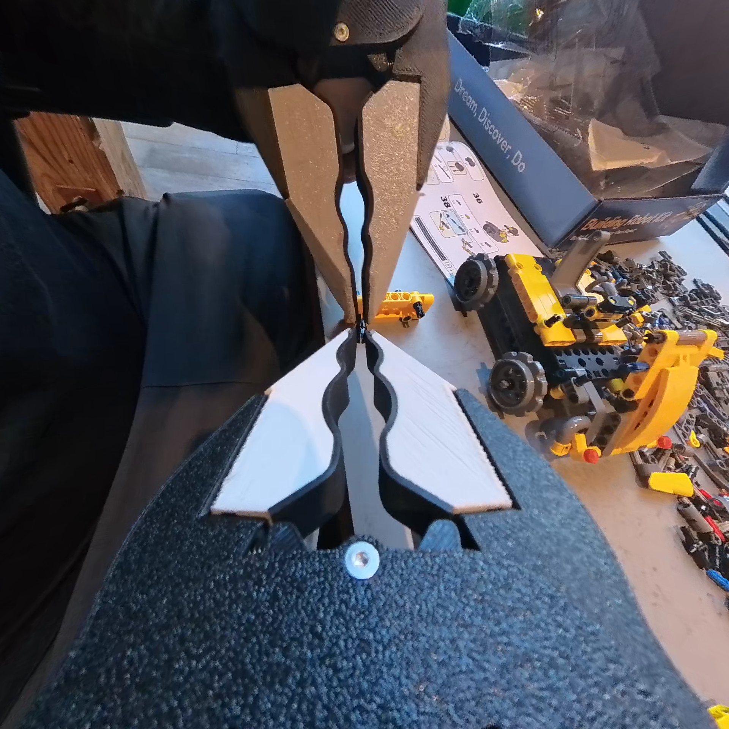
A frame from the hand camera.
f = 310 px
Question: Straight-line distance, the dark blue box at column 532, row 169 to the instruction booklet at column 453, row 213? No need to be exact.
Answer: 10 centimeters

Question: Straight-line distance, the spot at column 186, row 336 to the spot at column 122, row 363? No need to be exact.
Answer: 5 centimeters

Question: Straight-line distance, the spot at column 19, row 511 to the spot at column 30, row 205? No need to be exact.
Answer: 17 centimeters

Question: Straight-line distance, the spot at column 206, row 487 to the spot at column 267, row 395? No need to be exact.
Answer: 3 centimeters

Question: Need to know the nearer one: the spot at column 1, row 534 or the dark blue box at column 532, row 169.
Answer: the spot at column 1, row 534

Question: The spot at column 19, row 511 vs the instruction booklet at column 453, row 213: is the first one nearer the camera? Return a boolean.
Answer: true

